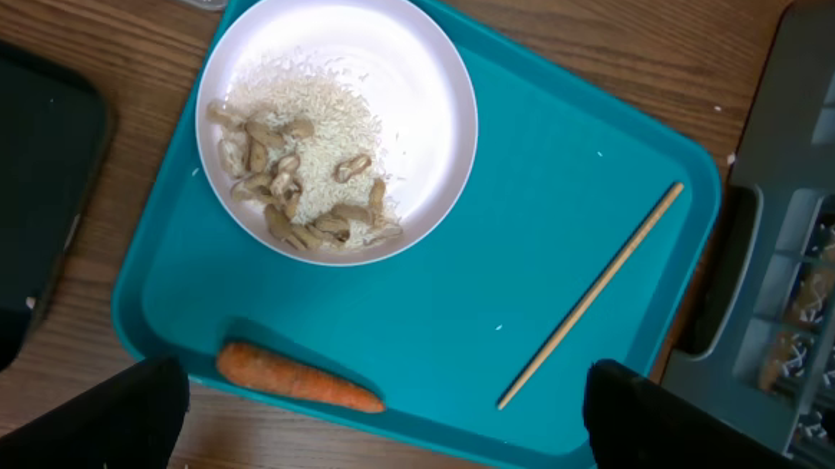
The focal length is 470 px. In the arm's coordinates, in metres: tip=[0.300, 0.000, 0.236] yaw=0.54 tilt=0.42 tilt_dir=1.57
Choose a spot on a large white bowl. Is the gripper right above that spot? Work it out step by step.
Large white bowl: at (343, 17)
Going straight down, the gripper lands at: (310, 229)
Gap right in the image ≈ 0.023 m
Gap up in the image ≈ 0.140 m
Image right, in the arm's axes = (cos(yaw), sin(yaw)) = (cos(0.54), sin(0.54)) = (0.858, 0.514)
Image up, in the arm's axes = (-sin(yaw), cos(yaw)) = (-0.514, 0.858)
Move = gap right × image right + gap up × image up = 0.023 × (0.858, 0.514) + 0.140 × (-0.514, 0.858) = (-0.052, 0.132) m
Target = tip + move = (0.300, 0.000) + (-0.052, 0.132) = (0.248, 0.132) m
Length of the move = √((-0.052)² + 0.132²) = 0.142 m
Lined up (within 0.02 m)? 0.142 ≥ 0.02, so no
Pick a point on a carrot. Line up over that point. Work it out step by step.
Carrot: at (253, 367)
Going straight down, the gripper lands at: (310, 229)
Gap right in the image ≈ -0.038 m
Gap up in the image ≈ -0.093 m
Image right, in the arm's axes = (cos(yaw), sin(yaw)) = (cos(0.54), sin(0.54)) = (0.858, 0.514)
Image up, in the arm's axes = (-sin(yaw), cos(yaw)) = (-0.514, 0.858)
Move = gap right × image right + gap up × image up = -0.038 × (0.858, 0.514) + (-0.093) × (-0.514, 0.858) = (0.015, -0.099) m
Target = tip + move = (0.300, 0.000) + (0.015, -0.099) = (0.315, -0.099) m
Length of the move = √(0.015² + (-0.099)²) = 0.100 m
Already lined up (within 0.02 m)? 0.100 ≥ 0.02, so no
